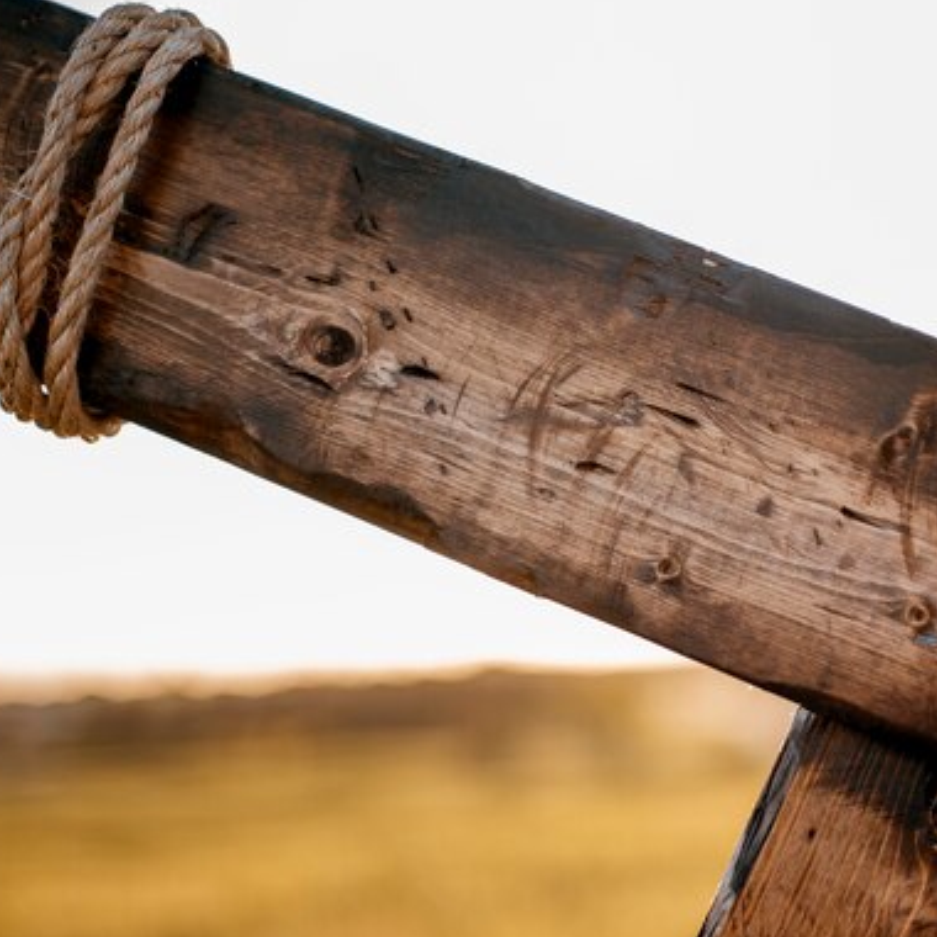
the rope near <40, 205> to the surface at <849, 740> dist (centimetres): 40.7
camera-to-rope near <40, 205> distance (centimetres): 58.2
camera depth of the surface at <553, 415> (centimetres): 58.1
distance camera to the surface at <849, 740> (centimetres): 57.9
the surface at <810, 526> distance from lens (centimetres): 56.5
depth reading for the surface at <541, 477> (centimetres): 57.8
range the surface at <553, 415> to the surface at <541, 477> (centimetres): 2.7
